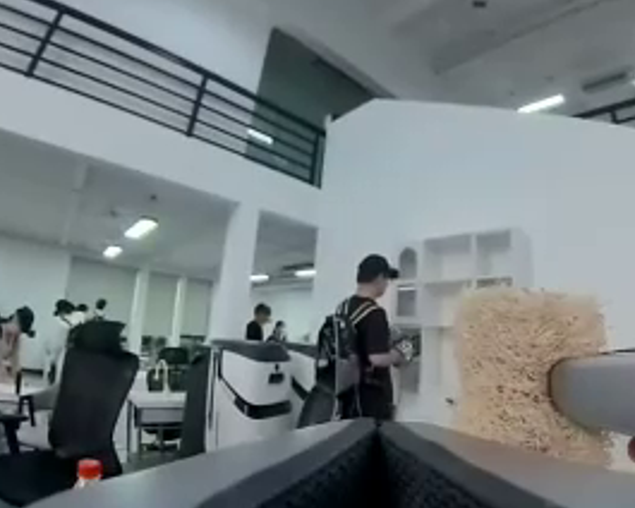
Please estimate how far pixel column 363, row 3 lies from pixel column 502, row 94. (in m) Leave out the unit.

3.32

Next, the distance between pixel column 513, row 34 and pixel column 612, row 8. (in m) Leave out the unit.

1.62

In this picture, how far from the camera is pixel column 207, row 178? (in m) Leave out the unit.

3.34

Given 10m, is pixel column 502, row 94 nearer the camera than that? Write 1 for yes and 0 for no.

1

What is the distance between the camera and pixel column 513, row 34? (in m) Leave out the unit.

4.77

